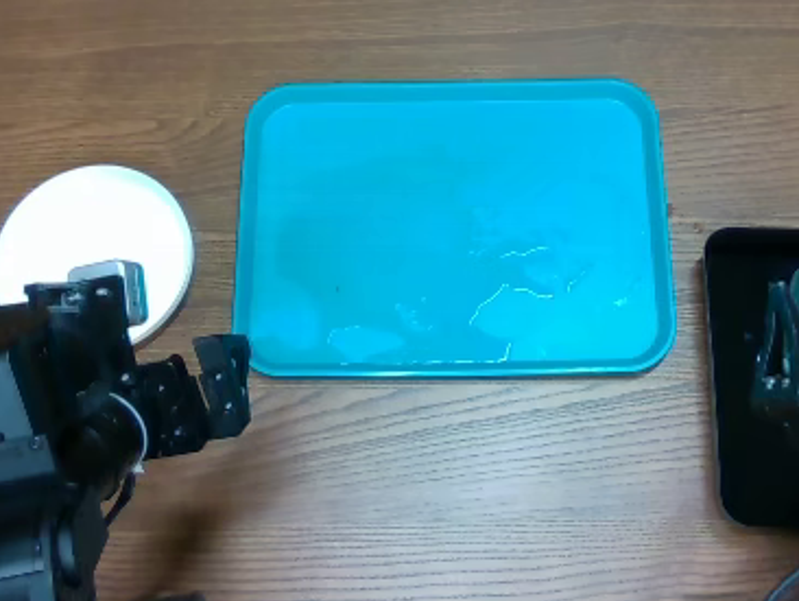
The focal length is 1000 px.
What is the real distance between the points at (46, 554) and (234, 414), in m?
0.190
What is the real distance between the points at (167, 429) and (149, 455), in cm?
2.5
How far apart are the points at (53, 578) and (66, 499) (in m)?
0.045
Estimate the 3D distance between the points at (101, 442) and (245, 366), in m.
0.140
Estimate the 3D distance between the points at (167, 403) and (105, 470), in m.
0.068
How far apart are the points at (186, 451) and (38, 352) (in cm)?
14.2
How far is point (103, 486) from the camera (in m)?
0.571
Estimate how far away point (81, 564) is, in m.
0.485
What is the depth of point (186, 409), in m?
0.629
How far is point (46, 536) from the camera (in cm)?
47.0
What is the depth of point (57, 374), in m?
0.541
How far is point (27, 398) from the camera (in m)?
0.516
